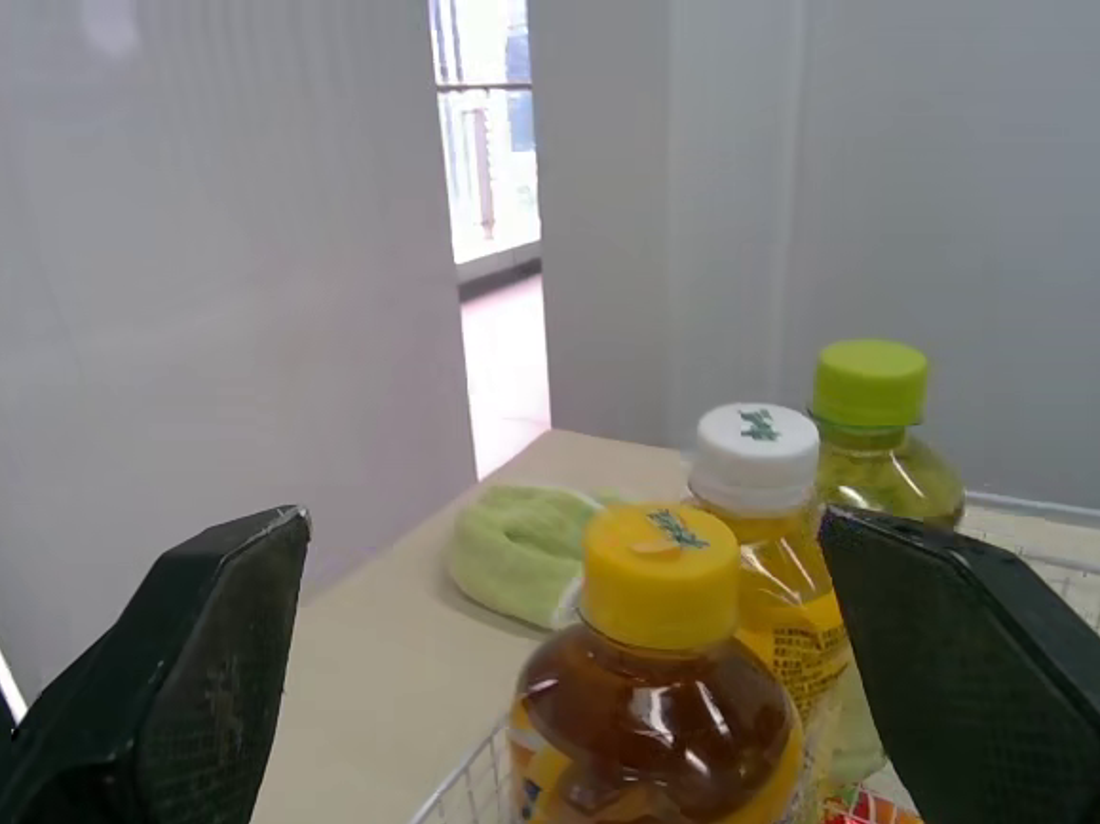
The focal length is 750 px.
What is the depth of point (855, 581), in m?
0.093
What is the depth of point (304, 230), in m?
0.798
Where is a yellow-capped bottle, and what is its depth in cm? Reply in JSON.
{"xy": [656, 735], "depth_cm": 13.5}
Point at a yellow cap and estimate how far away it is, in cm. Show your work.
Pixel: (660, 561)
Endpoints: (584, 577), (738, 577)
Span in pixels = 738 − 584 = 154 px
Physical span ≈ 2.8 cm
Depth = focal length × physical span / span in pixels = 750 × 2.8 / 154 = 13.6 cm
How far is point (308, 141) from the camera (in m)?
0.783
